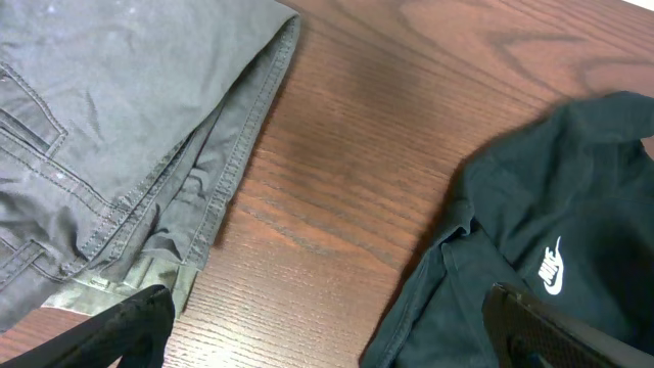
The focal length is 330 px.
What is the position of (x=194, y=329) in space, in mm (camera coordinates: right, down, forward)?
(-104, 111, 253)

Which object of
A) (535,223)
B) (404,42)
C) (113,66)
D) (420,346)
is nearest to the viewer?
(113,66)

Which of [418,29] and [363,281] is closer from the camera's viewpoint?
[363,281]

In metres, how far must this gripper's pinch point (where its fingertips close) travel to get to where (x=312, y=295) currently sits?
0.182

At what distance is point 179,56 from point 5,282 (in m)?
0.167

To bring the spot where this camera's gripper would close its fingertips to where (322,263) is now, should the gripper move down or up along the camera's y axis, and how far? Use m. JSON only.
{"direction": "down", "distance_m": 0.031}

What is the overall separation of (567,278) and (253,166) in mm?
292

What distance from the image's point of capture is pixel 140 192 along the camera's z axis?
0.709 feet

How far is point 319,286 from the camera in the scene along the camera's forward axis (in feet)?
0.883

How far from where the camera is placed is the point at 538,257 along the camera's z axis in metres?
0.287

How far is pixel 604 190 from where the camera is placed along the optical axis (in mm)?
306

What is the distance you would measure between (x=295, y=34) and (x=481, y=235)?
222mm

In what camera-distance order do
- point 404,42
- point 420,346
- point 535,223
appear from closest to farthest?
point 420,346
point 535,223
point 404,42

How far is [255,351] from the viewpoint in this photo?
255 mm

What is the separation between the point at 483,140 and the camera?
0.310 meters

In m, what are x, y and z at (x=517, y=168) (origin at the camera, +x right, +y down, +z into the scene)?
(0.171, -0.015, 0.301)

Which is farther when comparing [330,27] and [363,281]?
[330,27]

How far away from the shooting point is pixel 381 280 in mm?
276

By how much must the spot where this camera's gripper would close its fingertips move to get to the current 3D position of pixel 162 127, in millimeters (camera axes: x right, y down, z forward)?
(-108, -71, 120)

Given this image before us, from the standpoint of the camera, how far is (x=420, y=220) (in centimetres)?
28.9

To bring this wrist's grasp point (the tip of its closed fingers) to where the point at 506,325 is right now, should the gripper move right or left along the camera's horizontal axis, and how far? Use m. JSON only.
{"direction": "right", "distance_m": 0.046}

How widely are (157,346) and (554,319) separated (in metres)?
0.097

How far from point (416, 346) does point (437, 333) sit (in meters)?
0.020

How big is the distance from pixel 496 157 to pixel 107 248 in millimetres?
313

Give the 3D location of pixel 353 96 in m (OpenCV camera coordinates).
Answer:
(0.021, -0.080, 0.302)

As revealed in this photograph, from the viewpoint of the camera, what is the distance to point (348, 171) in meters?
0.289

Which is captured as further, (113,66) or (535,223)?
(535,223)
